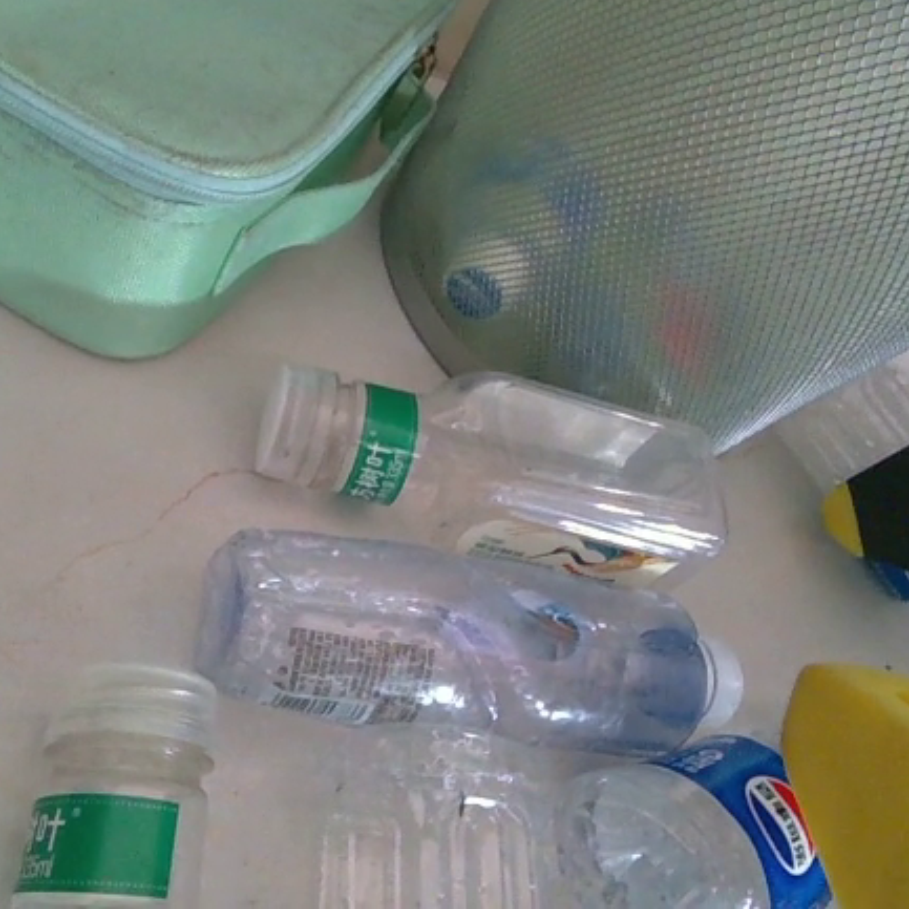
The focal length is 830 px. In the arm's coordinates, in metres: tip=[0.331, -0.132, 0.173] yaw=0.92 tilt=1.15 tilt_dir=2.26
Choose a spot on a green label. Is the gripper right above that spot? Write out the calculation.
Green label: at (383, 444)
Going straight down, the gripper lands at: (140, 853)
Error right in the picture ≈ 0.062 m
Error up in the picture ≈ 0.124 m
Picture right, in the arm's axes = (cos(yaw), sin(yaw)) = (cos(0.92), sin(0.92)) = (0.606, 0.796)
Picture up, in the arm's axes = (-sin(yaw), cos(yaw)) = (-0.796, 0.606)
Move = error right × picture right + error up × picture up = 0.062 × (0.606, 0.796) + 0.124 × (-0.796, 0.606) = (-0.061, 0.124) m
Target = tip + move = (0.331, -0.132) + (-0.061, 0.124) = (0.270, -0.008) m
Distance to move = √((-0.061)² + 0.124²) = 0.138 m
Lined up (within 0.02 m)? 0.138 ≥ 0.02, so no
